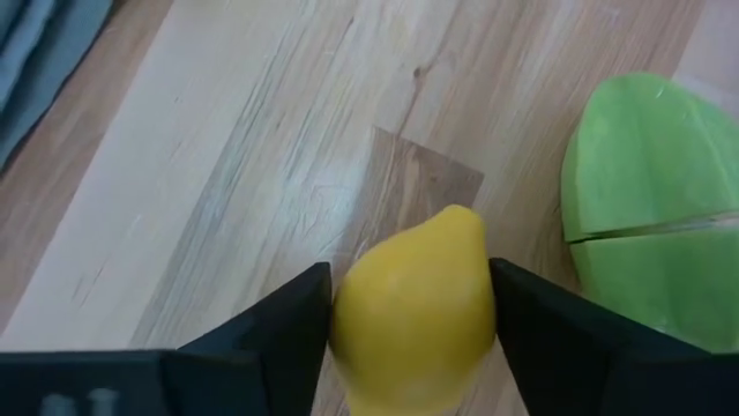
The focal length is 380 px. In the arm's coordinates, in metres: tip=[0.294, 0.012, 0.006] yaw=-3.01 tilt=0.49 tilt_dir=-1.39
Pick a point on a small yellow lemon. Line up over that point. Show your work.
Small yellow lemon: pixel (415, 312)
Going straight down, the gripper lands at: (407, 277)
Offset right in the image ≈ 0.001 m
Offset up in the image ≈ -0.008 m
Image right, in the arm's axes = (cos(yaw), sin(yaw)) = (cos(-3.01), sin(-3.01)) = (-0.991, -0.131)
Image up, in the arm's axes = (-sin(yaw), cos(yaw)) = (0.131, -0.991)
Move = offset right × image right + offset up × image up = 0.001 × (-0.991, -0.131) + (-0.008) × (0.131, -0.991) = (-0.002, 0.008) m
New position = tip + move = (0.294, 0.012) + (-0.002, 0.008) = (0.292, 0.020) m
Distance to move = √((-0.002)² + 0.008²) = 0.008 m
Lined up before moving (within 0.02 m)? 0.008 < 0.02, so yes
